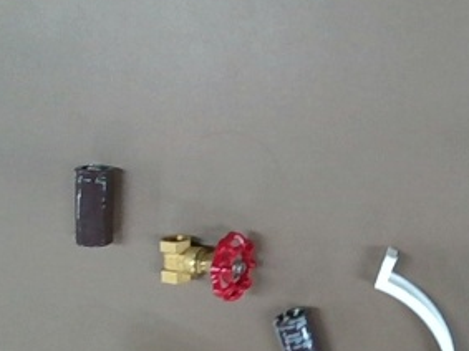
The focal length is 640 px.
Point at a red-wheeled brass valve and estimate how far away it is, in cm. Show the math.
Location: (227, 262)
Edge pixels: (163, 266), (254, 266)
Size in pixels = 254 - 163 = 91 px
Physical size ≈ 7.2 cm
Distance from the camera = focal length × physical size / size in pixels = 640 × 7.2 / 91 = 50.6 cm
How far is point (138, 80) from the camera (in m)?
0.50
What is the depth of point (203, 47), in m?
0.48
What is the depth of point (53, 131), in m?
0.52
